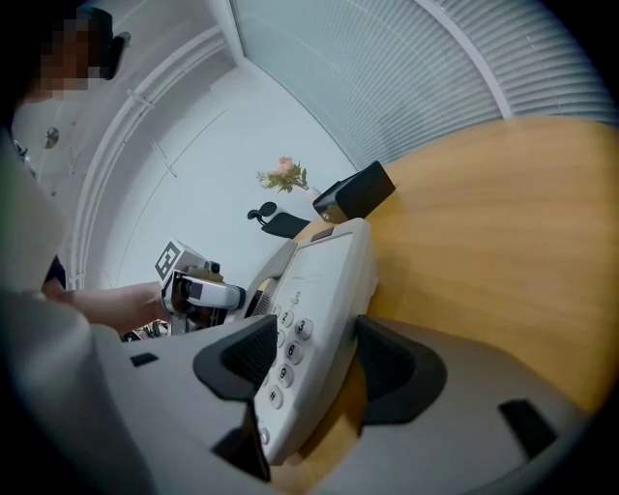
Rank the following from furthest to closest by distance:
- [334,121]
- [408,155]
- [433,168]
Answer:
[334,121]
[408,155]
[433,168]

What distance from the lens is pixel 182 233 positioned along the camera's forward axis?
1.306 meters

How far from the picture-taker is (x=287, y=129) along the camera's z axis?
3.741 feet

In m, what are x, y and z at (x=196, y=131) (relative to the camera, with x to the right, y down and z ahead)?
(-1.201, -1.197, 1.063)

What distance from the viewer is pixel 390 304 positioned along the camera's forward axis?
12.1 centimetres

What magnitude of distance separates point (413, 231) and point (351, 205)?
0.148m

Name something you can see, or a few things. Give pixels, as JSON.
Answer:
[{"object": "keypad", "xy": [290, 348]}]

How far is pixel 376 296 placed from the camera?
0.138m

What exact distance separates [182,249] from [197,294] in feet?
0.296

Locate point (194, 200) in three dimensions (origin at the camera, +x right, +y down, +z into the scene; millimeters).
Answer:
(-1203, -469, 1244)

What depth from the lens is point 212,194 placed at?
125.6 centimetres

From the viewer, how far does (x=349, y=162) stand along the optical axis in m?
1.208

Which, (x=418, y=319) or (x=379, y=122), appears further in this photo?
(x=379, y=122)

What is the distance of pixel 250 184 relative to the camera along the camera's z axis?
50.11 inches

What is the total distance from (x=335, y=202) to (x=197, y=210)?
1595 millimetres

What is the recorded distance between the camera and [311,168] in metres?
1.255

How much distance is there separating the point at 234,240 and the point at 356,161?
1.363 meters

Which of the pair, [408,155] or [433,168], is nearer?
[433,168]
